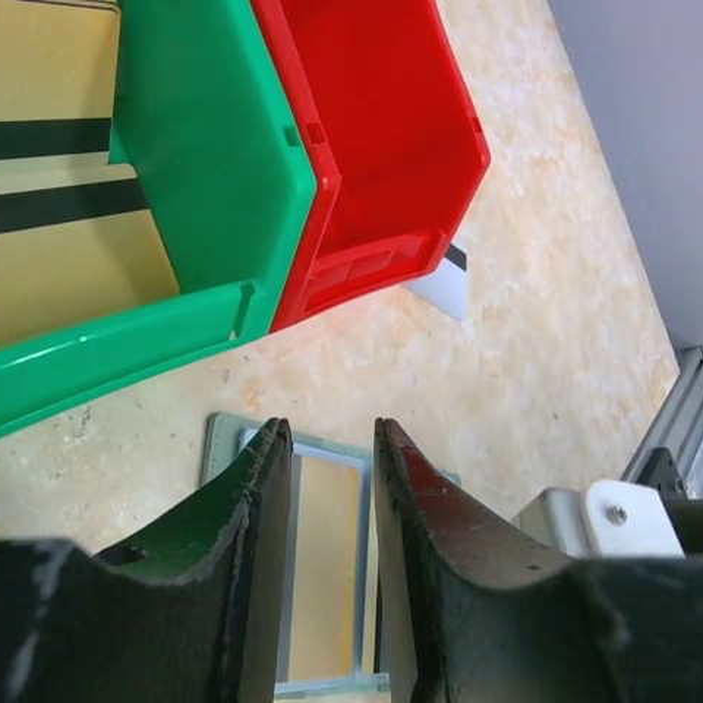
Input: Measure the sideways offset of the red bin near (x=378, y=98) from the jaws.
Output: 0.022m to the right.
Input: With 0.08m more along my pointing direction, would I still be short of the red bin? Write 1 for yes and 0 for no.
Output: 1
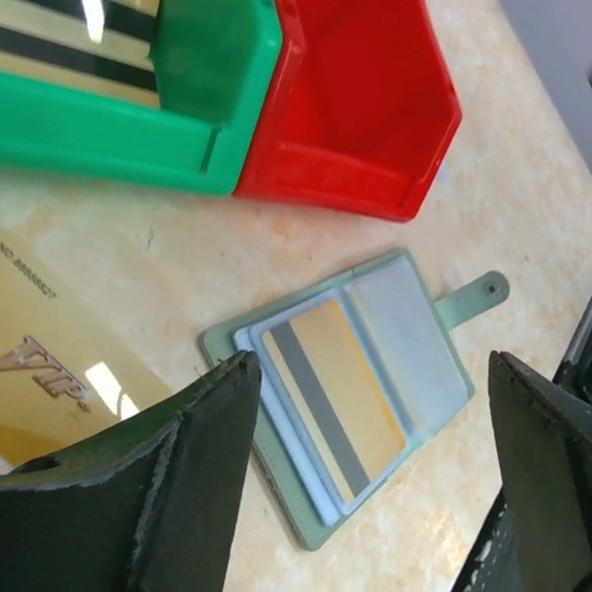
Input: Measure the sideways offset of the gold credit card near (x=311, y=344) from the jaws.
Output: 0.029m to the left.
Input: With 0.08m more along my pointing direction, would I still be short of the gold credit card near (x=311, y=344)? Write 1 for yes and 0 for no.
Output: 0
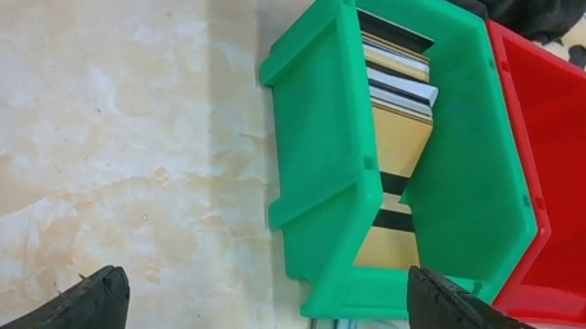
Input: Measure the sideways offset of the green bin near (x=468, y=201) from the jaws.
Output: 0.117m to the right.
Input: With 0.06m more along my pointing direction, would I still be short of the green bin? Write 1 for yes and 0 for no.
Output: 1
